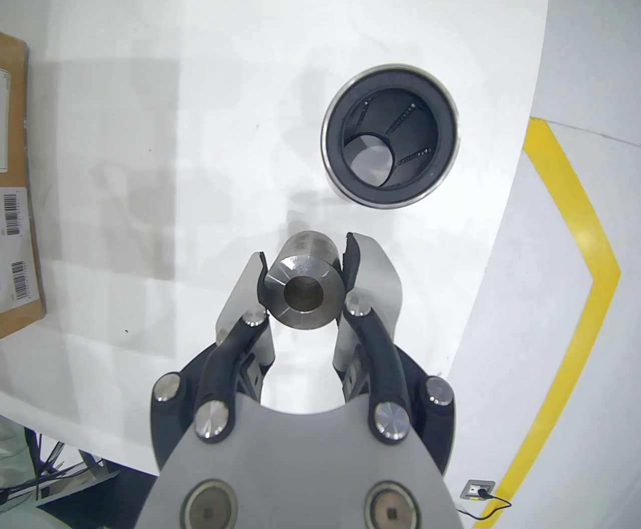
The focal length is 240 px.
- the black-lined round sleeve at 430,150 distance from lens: 9.1 centimetres
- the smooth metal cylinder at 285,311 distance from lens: 10.5 centimetres
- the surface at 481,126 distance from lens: 14.0 centimetres
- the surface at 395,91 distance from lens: 8.4 centimetres
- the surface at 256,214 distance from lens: 16.9 centimetres
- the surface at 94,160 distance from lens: 17.3 centimetres
